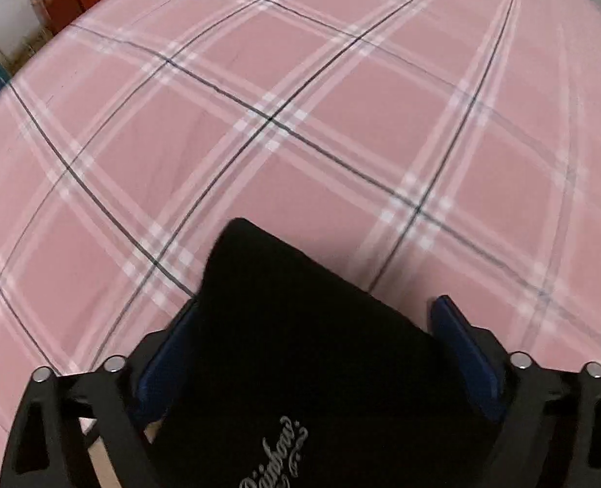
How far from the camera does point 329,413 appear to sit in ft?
0.391

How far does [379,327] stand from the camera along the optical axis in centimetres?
13.2

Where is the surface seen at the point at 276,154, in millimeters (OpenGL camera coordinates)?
(-14, 49, -159)

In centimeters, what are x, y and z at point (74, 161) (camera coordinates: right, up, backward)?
(-15.7, 5.2, -15.8)

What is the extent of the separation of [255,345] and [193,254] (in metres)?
0.054

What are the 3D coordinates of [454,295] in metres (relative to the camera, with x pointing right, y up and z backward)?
(0.078, -0.028, -0.138)

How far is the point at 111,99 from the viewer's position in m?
0.172

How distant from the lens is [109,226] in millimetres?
145

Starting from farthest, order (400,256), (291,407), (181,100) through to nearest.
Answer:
(181,100) → (400,256) → (291,407)

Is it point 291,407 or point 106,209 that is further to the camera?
point 106,209

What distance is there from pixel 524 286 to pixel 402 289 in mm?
80

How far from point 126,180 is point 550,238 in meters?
0.270

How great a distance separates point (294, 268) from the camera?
12.9cm

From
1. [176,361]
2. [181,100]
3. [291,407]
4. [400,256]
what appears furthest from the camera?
[181,100]

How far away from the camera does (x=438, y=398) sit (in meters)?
0.114

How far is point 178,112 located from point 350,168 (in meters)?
0.115

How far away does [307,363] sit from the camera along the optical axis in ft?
0.411

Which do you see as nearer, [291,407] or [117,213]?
[291,407]

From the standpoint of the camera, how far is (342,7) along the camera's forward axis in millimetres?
204

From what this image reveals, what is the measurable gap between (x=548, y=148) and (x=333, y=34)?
196mm

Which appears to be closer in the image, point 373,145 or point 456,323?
point 456,323

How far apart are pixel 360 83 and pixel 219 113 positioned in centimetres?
9.5

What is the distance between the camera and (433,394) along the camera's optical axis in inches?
4.54
